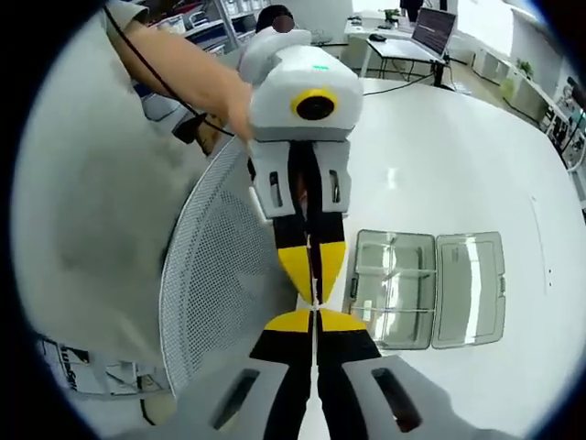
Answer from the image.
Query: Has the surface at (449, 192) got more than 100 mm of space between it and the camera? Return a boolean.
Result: True
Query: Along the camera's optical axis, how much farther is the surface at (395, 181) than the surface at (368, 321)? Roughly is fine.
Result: The surface at (395, 181) sits 92 mm further back.
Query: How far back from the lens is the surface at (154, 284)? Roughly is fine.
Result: Roughly 157 mm from the viewpoint.
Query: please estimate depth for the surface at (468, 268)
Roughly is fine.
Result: Estimated at 203 mm.
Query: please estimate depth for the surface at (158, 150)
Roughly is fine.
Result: Somewhere near 180 mm.
